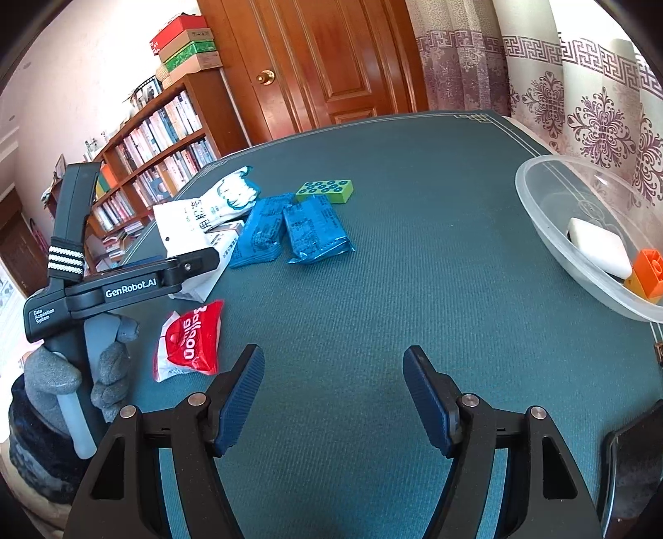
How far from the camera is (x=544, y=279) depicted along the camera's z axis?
14.0 cm

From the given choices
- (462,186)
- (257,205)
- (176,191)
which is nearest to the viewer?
(462,186)

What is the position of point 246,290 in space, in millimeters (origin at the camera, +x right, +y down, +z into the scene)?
(-77, 8, 219)

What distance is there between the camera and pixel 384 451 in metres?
0.108

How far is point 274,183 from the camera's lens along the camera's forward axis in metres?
0.358

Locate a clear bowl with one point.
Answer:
[535,207]

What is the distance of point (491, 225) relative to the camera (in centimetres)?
19.0

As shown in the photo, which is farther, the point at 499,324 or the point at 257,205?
the point at 257,205

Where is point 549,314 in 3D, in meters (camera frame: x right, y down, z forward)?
(0.145, 0.023, 0.123)

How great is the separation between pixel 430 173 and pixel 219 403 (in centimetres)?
30.1

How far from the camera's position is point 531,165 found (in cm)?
18.0

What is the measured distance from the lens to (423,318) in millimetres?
155

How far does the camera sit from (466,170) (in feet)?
0.841

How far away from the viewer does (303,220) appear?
0.224m

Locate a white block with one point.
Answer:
[601, 246]

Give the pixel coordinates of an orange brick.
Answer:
[651,273]

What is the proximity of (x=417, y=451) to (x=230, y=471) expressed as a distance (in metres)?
0.111

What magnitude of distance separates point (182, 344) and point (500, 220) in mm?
283

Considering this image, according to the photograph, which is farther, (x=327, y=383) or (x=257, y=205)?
(x=257, y=205)

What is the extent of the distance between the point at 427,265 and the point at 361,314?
63 millimetres
